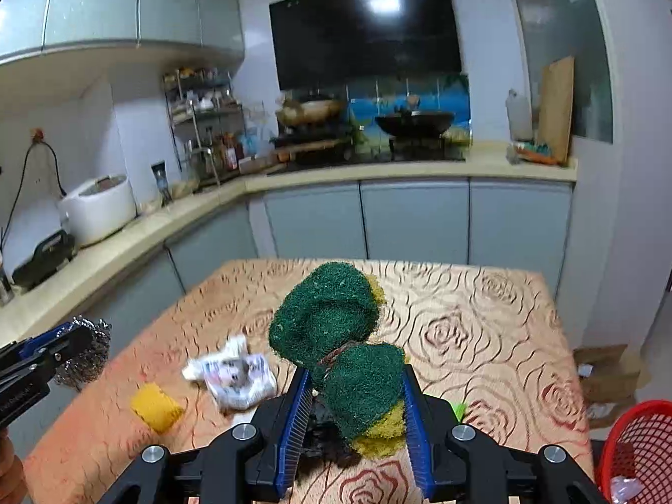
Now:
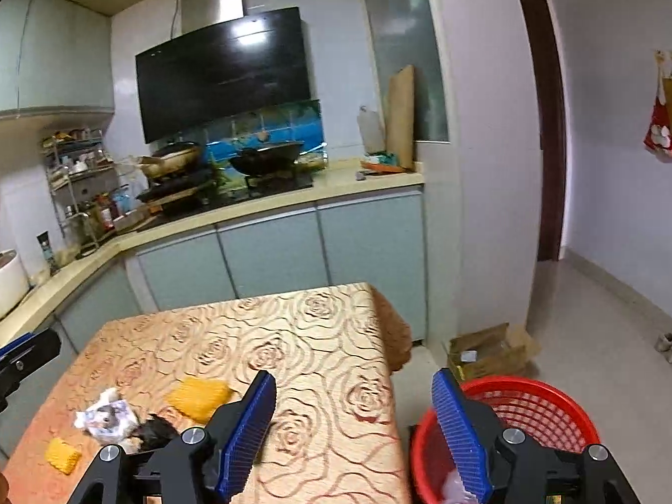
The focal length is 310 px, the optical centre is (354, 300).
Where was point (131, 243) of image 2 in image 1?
[260, 185]
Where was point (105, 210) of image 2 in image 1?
[230, 150]
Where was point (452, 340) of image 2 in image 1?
[574, 350]
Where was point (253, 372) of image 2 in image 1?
[432, 349]
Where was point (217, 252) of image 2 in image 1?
[356, 209]
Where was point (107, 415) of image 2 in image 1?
[238, 371]
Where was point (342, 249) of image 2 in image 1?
[486, 231]
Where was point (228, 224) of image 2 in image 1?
[373, 183]
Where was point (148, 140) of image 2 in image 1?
[282, 87]
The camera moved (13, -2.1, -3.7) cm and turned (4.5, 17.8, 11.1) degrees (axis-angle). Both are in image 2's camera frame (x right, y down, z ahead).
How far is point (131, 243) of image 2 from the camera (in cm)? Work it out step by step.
Same point in image 1: (260, 185)
Lens distortion: too large to triangulate
Depth by eye ≈ 93.3 cm
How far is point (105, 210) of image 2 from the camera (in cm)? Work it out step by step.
Same point in image 1: (230, 150)
Lens distortion: too large to triangulate
Depth by eye ≈ 106.9 cm
